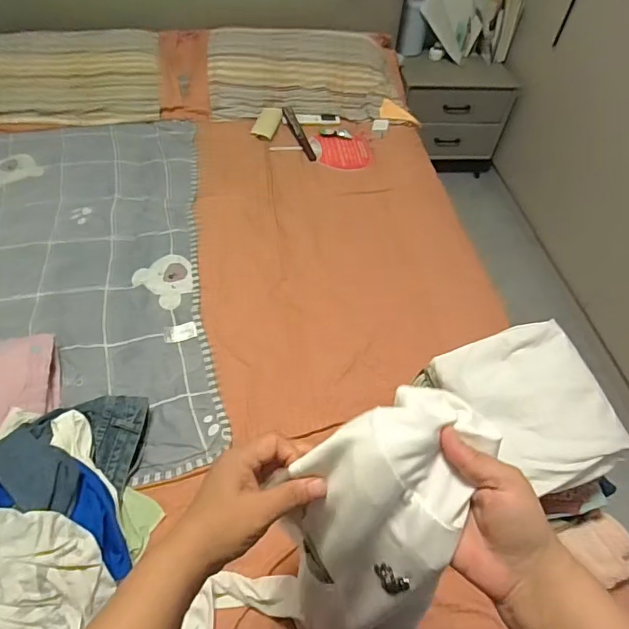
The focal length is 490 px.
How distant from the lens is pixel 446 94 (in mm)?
2316

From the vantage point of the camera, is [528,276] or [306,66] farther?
[528,276]

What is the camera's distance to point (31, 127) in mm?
1548

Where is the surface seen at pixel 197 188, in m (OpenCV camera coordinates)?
(-0.340, -0.367, 1.418)

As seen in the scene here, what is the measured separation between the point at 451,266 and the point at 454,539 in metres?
0.91

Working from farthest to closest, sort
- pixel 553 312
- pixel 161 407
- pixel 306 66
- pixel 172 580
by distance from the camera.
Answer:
1. pixel 553 312
2. pixel 306 66
3. pixel 161 407
4. pixel 172 580

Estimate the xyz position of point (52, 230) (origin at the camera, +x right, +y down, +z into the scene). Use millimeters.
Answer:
(-672, -214, 1252)

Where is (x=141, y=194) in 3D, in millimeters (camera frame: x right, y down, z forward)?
(-485, -336, 1369)

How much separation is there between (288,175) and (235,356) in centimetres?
70.3

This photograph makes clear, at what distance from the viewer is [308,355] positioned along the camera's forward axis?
1051 millimetres

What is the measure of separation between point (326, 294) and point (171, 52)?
130.3 centimetres

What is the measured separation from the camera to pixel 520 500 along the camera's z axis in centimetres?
32.5

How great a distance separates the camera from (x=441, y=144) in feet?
8.01

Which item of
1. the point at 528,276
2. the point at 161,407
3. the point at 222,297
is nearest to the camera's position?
the point at 161,407

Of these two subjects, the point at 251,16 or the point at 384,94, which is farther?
the point at 251,16

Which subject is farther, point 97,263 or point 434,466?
point 97,263

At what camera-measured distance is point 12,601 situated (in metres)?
0.58

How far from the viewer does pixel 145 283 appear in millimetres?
1144

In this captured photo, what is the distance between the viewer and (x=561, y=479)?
702 millimetres

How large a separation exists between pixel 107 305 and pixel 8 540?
585 mm

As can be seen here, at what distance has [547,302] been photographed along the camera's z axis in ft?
6.48

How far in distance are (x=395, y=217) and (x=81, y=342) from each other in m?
0.86

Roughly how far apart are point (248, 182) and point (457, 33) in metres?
1.53
